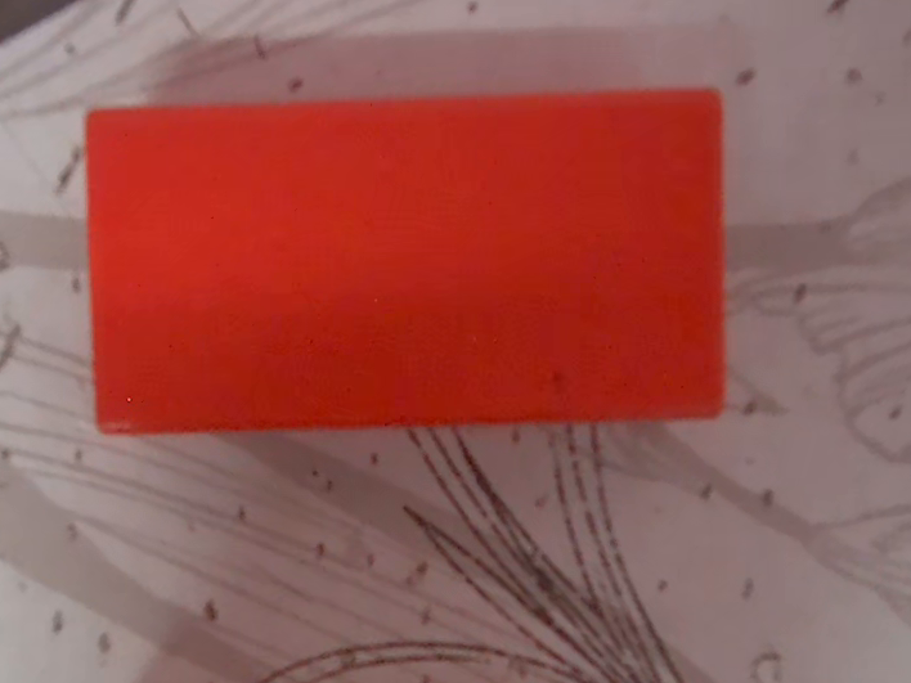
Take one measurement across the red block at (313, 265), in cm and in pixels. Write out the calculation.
True size ≈ 6.0 cm
Edge pixels: (92, 272), (722, 253)
Size in pixels = √((722 - 92)² + (272 - 253)²) = 630 px
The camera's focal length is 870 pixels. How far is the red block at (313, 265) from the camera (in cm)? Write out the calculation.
Distance from the camera = focal length · true size / size in pixels = 870 · 6.0 / 630 = 8.3 cm
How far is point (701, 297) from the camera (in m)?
0.082
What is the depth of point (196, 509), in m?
0.099
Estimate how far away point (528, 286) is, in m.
0.082
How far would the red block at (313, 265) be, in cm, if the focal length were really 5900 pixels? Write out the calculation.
Distance from the camera = focal length · true size / size in pixels = 5900 · 6.0 / 630 = 56.2 cm
